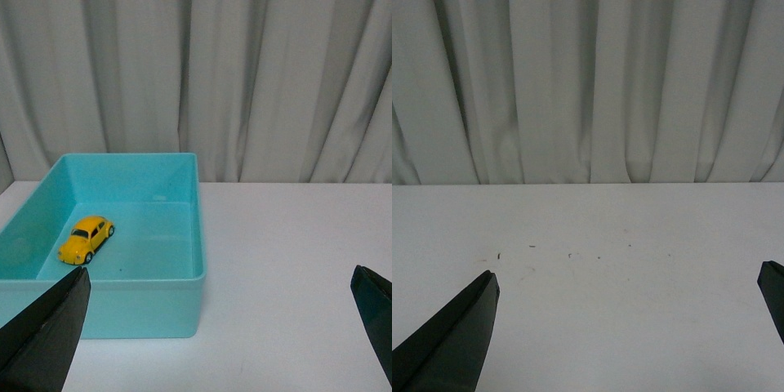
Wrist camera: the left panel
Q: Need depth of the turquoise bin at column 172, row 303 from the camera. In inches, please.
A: ~13.0 in.
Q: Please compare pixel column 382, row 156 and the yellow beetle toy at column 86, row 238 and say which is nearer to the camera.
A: The yellow beetle toy at column 86, row 238.
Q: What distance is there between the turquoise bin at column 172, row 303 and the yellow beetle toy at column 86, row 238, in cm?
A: ~18.3 cm.
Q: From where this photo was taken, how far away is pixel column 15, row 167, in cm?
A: ~64.1 cm.
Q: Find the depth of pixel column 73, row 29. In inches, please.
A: ~20.5 in.
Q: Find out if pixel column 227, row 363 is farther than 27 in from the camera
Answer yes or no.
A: No.
